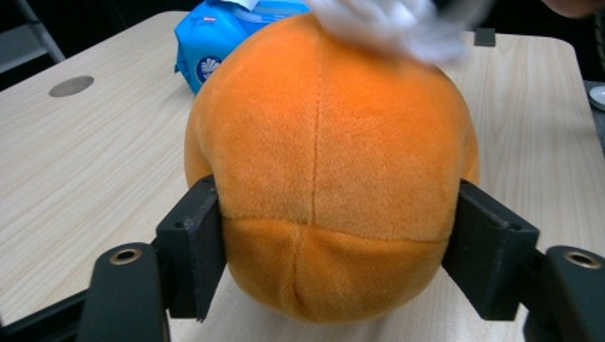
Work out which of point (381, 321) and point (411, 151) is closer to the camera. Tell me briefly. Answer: Point (381, 321) and point (411, 151) differ in depth, and the closer of them is point (411, 151).
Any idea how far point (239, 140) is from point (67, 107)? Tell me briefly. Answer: A straight line from point (239, 140) to point (67, 107) would be 35.7 cm long.
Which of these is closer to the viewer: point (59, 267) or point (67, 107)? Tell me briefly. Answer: Between point (59, 267) and point (67, 107), the one more in the foreground is point (59, 267).
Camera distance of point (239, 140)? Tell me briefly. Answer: The z-distance from the camera to point (239, 140) is 7.4 cm.
